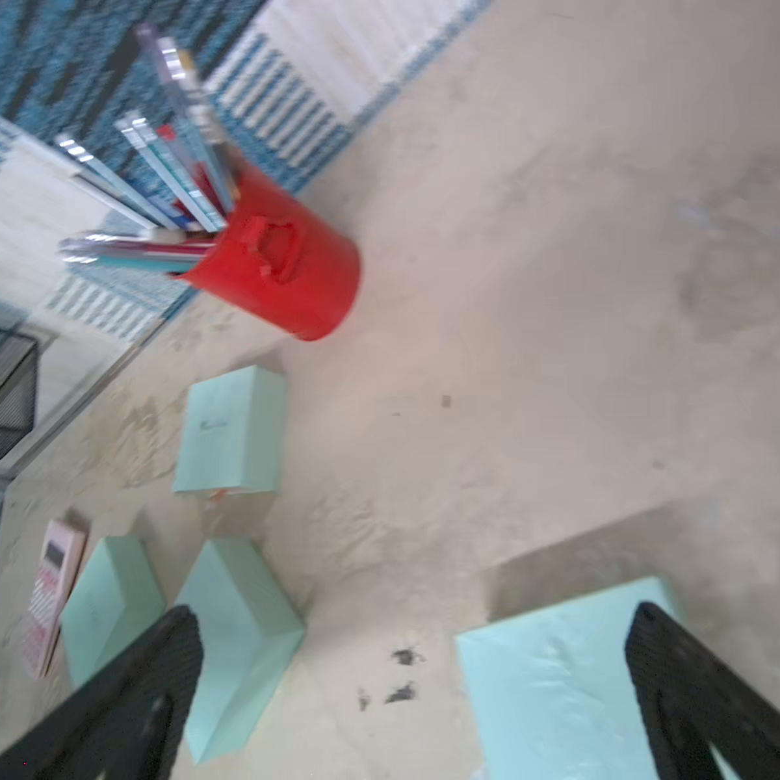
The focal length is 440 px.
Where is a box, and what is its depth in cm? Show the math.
Position in the image: (238, 404)
Edge pixels: (225, 489), (237, 370)
Span in pixels = √((237 − 225)² + (489 − 370)²) = 120 px
True span ≈ 9.2 cm
Distance = focal length × true span ÷ span in pixels = 440 × 9.2 ÷ 120 = 33.7 cm
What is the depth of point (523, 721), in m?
0.191
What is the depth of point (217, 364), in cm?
45.9
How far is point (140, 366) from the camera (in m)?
0.561
